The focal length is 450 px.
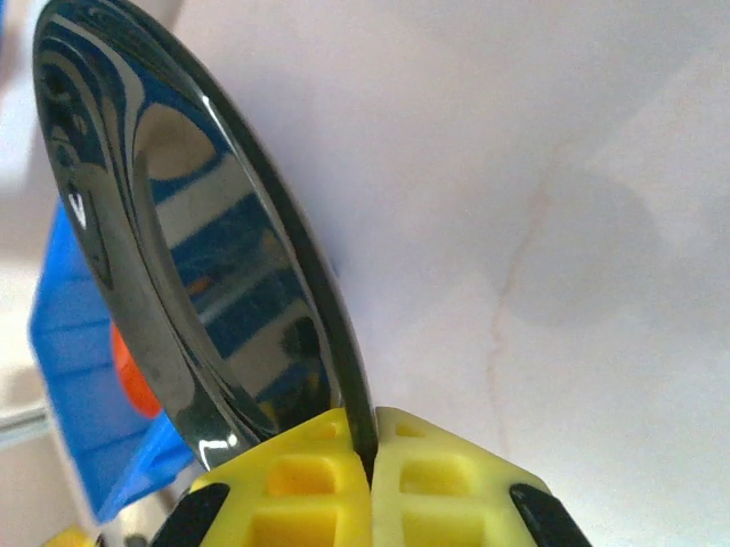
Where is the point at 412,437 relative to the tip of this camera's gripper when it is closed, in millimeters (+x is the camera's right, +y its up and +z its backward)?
(7, 5, 15)

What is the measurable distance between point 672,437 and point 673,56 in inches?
6.81

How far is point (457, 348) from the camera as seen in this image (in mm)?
275

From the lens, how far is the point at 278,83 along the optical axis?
0.352 meters

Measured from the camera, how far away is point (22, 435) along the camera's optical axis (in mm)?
849

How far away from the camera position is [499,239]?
252mm

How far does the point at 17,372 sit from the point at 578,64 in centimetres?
90.8

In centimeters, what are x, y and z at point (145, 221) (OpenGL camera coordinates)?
(-7.5, 1.8, -15.5)

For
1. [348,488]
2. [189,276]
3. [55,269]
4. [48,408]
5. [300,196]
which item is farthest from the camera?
[48,408]

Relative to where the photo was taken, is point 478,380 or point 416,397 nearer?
point 478,380

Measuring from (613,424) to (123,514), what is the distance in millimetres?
635

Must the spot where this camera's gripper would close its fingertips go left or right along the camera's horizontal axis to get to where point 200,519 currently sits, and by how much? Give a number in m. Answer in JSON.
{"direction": "left", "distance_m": 0.022}

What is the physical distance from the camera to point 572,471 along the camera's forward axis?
0.783 ft

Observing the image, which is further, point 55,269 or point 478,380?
point 55,269

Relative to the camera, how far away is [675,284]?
202 millimetres

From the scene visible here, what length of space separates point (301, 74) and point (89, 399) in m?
0.421

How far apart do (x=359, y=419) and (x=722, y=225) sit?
0.197 m

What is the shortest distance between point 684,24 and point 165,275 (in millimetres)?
237

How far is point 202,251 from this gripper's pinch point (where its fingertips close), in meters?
0.087

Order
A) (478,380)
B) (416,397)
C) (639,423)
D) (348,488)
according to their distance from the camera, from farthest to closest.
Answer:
1. (416,397)
2. (478,380)
3. (639,423)
4. (348,488)

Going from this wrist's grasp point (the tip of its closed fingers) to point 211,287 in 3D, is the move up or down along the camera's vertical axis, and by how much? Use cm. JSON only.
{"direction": "up", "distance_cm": 2.9}

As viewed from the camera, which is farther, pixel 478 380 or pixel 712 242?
pixel 478 380

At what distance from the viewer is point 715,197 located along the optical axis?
19.0 cm

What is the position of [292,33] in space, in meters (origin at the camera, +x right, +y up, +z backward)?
(-0.053, 0.183, -0.338)

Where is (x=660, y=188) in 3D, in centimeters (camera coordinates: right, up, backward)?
(13.6, 3.9, -20.2)

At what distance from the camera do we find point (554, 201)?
0.760 feet

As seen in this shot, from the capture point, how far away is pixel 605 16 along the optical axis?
0.687 feet
